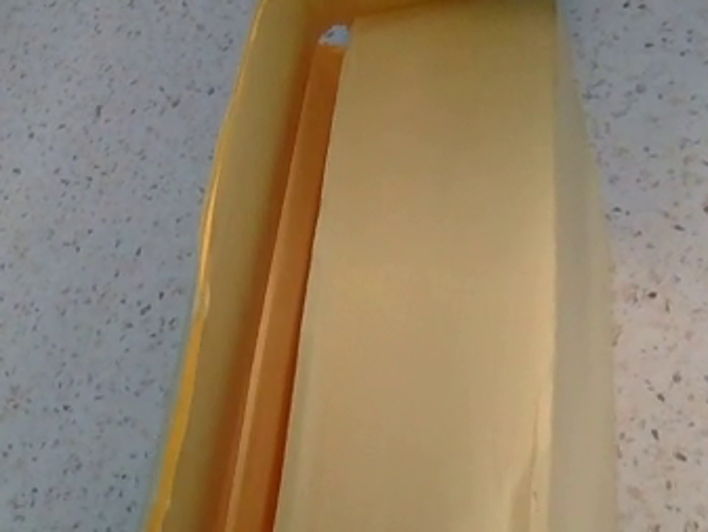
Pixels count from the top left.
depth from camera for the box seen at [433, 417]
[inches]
4.4 inches
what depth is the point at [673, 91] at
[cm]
25.5 centimeters
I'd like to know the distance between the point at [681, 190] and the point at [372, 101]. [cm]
13.1 centimeters
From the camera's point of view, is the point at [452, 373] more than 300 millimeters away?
no
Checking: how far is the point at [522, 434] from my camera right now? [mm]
108 millimeters
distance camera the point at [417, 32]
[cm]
14.6 centimeters
